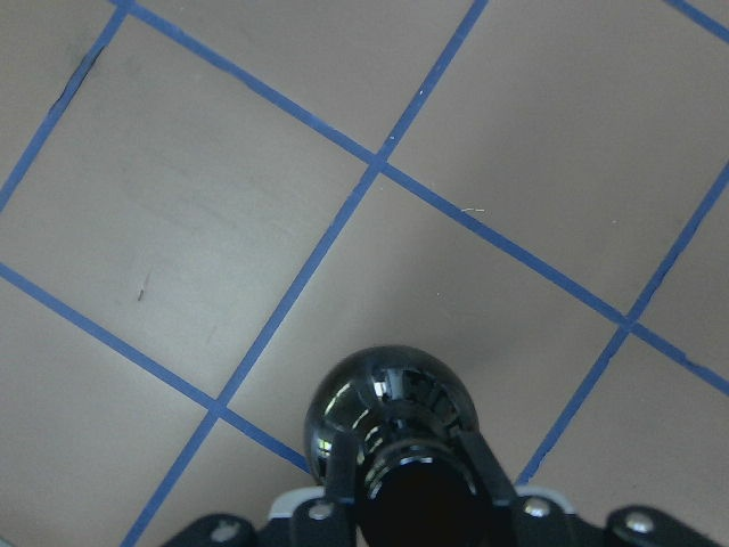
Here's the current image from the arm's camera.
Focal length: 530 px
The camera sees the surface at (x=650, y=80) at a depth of 423 millimetres.
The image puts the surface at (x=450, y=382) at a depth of 226 millimetres.
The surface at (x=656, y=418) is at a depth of 428 millimetres.
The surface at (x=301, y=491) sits 122 millimetres from the camera.
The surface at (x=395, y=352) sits 232 millimetres from the camera.
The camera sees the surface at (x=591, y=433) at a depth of 428 millimetres.
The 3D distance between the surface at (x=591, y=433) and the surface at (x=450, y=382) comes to 262 millimetres.
